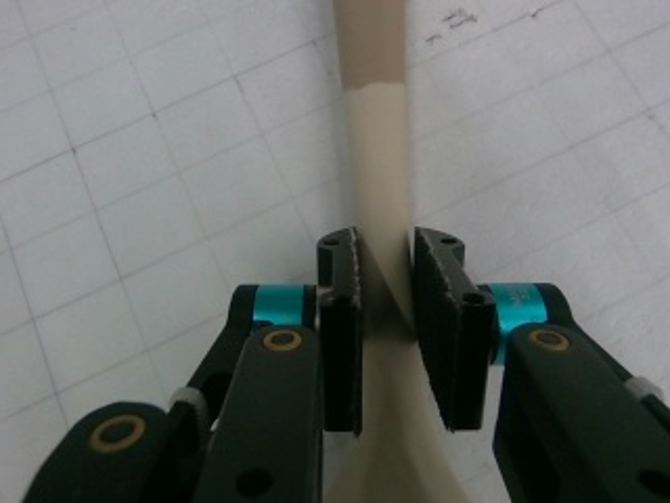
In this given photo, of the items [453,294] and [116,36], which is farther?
[116,36]

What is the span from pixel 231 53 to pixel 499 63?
2.91 inches

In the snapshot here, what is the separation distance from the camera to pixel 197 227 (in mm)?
117

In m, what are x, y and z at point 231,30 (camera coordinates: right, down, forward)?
(-0.029, -0.062, 0.128)

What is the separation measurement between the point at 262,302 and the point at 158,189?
6.1 centimetres

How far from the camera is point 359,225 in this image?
98mm

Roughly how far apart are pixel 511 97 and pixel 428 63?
0.024 m

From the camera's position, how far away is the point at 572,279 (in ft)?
0.361

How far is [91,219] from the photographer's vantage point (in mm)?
119

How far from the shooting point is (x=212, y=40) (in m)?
0.128

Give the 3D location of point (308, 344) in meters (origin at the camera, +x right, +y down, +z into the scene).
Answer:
(-0.004, 0.013, 0.064)

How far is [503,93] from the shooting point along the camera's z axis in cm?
12.1

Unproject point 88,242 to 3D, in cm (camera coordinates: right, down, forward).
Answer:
(-6.3, -0.2, 11.7)

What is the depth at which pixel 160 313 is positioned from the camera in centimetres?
11.3

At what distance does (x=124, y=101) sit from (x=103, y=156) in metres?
0.017

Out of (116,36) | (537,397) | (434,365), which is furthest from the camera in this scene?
(116,36)

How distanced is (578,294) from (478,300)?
0.176ft

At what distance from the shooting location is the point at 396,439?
0.294 ft

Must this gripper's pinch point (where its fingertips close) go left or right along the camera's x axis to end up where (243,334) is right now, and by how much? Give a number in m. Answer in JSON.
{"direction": "left", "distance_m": 0.024}

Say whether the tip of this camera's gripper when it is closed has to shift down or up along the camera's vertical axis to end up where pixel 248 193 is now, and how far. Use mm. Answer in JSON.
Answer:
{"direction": "up", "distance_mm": 21}

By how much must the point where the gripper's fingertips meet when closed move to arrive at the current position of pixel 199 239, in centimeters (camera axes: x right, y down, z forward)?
(-4.4, -0.9, 0.4)

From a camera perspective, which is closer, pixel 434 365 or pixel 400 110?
pixel 434 365

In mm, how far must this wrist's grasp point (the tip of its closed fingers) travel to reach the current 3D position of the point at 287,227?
25

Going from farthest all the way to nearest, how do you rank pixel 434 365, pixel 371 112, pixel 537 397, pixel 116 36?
pixel 116 36 → pixel 371 112 → pixel 434 365 → pixel 537 397

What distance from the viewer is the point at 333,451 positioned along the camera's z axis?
0.091 meters

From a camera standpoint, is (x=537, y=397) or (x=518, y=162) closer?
(x=537, y=397)

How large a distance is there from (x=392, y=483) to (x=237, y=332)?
0.151 ft
